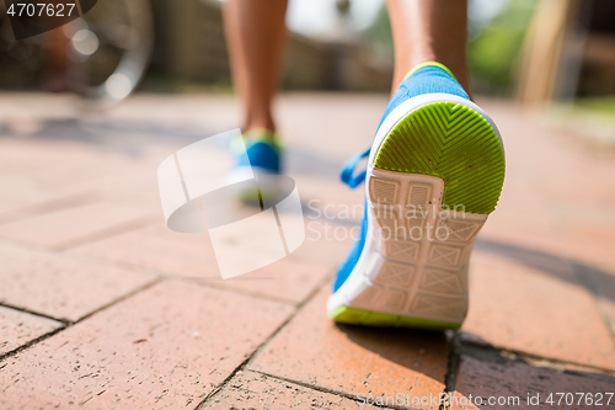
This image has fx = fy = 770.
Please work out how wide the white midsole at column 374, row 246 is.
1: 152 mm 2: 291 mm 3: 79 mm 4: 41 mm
3: 79 mm
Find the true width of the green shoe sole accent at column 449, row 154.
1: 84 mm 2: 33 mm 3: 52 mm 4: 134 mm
1: 84 mm
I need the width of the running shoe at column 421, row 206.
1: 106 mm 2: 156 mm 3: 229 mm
1: 106 mm
